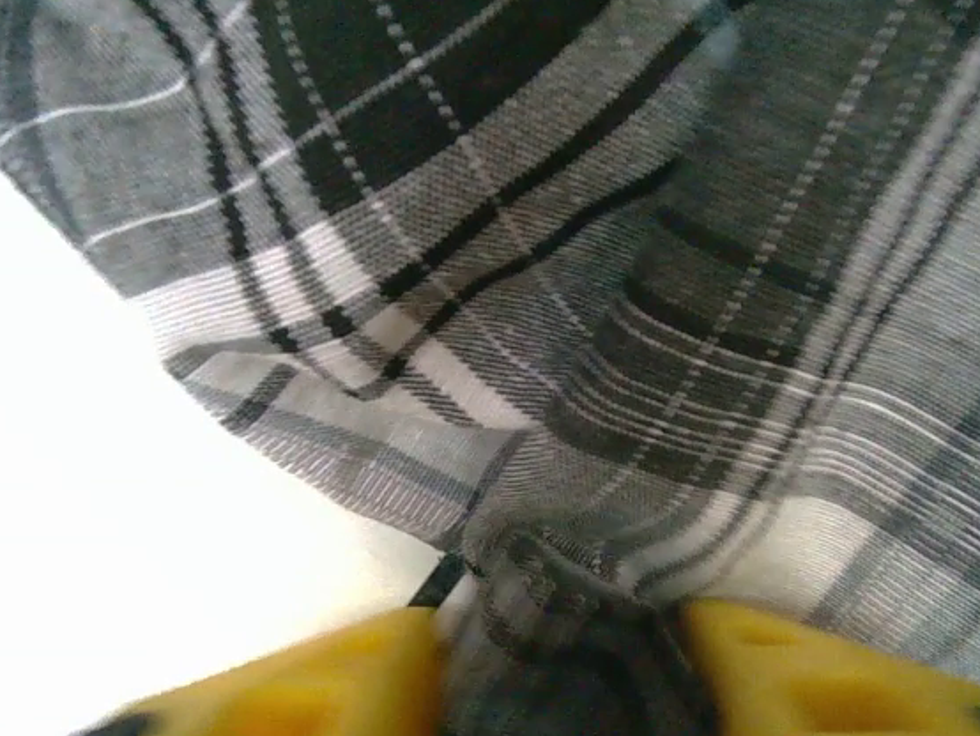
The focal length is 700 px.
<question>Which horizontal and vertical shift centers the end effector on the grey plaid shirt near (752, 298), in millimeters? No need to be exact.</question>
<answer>Right 22 mm / up 46 mm</answer>
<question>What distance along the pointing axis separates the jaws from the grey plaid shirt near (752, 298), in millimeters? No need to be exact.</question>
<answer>7 mm</answer>
